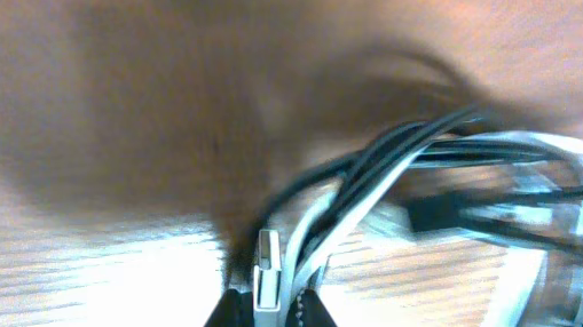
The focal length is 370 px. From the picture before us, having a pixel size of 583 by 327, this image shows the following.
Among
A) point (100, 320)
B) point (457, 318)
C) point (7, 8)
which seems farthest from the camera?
point (457, 318)

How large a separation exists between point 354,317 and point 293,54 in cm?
9.6

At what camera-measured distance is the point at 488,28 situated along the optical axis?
12.7cm

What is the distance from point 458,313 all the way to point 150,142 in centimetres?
13.4

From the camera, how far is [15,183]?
10.1 cm

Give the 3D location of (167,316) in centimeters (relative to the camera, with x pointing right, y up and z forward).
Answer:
(-4.1, -5.1, 12.0)

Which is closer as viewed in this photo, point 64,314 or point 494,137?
point 64,314

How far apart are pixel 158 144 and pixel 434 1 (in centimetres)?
9.6

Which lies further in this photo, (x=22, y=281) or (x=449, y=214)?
(x=449, y=214)

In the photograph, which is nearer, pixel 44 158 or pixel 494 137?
pixel 44 158

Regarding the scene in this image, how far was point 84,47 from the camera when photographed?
9.9cm

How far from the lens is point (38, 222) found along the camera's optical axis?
104 mm

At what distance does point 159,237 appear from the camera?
114mm

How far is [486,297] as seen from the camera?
0.494ft

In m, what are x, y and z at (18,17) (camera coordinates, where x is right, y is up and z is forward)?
(-0.070, 0.038, 0.094)

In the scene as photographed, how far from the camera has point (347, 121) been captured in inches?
4.77

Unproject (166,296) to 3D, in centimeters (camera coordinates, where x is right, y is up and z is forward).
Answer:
(-4.1, -4.4, 11.8)

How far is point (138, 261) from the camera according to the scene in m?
0.114

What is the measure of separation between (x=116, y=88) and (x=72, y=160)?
0.024m

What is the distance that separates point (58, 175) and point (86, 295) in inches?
1.55

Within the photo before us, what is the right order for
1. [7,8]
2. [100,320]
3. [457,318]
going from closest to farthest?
[7,8]
[100,320]
[457,318]

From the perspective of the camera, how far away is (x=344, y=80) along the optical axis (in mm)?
118

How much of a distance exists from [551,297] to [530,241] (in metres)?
0.032
